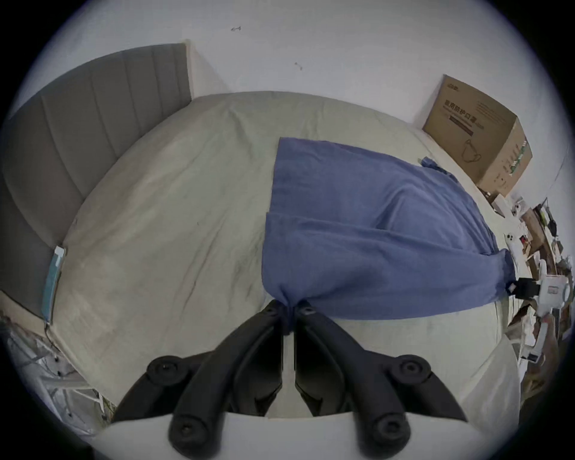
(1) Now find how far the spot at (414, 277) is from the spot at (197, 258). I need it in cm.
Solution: Just about 26.1 cm.
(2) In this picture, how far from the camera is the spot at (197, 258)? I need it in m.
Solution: Roughly 0.177 m from the viewpoint.
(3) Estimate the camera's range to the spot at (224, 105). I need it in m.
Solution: Roughly 0.510 m from the viewpoint.
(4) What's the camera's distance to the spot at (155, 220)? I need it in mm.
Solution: Close to 200 mm.
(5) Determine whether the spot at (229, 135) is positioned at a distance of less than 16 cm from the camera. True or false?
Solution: false
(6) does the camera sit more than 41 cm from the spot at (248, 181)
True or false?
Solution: false
